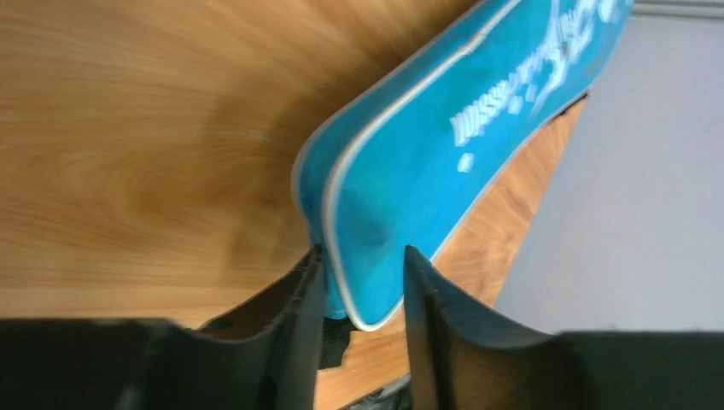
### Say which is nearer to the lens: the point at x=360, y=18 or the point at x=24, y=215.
the point at x=24, y=215

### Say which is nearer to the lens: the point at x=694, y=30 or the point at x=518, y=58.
the point at x=518, y=58

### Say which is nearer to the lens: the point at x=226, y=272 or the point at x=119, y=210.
the point at x=119, y=210

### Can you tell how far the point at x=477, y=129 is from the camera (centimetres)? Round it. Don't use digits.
nineteen centimetres

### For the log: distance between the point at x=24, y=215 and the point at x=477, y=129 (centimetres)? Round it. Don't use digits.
nineteen centimetres

